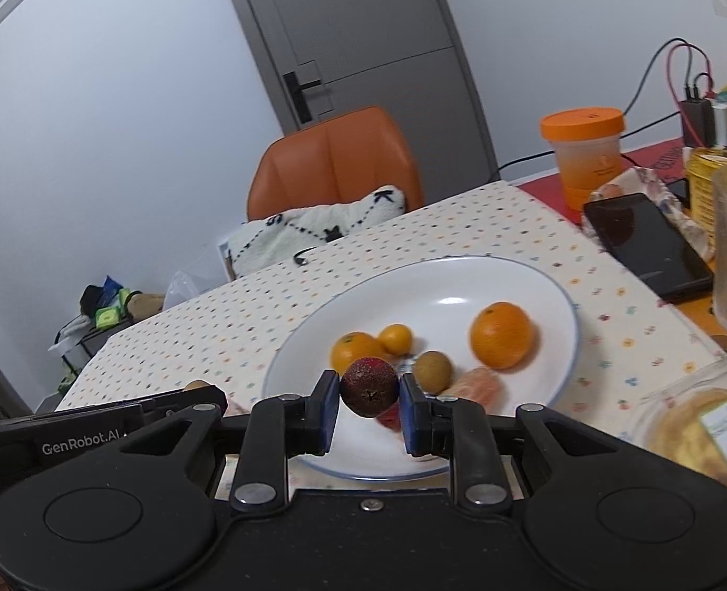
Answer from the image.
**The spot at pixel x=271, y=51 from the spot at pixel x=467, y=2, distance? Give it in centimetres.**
~84.6 centimetres

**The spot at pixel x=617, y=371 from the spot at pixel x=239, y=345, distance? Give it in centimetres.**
~35.2 centimetres

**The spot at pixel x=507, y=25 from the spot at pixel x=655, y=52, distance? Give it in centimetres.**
~67.6 centimetres

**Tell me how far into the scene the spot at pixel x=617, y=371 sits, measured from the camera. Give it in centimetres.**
~20.2 centimetres

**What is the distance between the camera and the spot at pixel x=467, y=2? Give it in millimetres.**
~1216 millimetres

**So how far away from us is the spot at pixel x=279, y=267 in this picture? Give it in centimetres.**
~56.9 centimetres

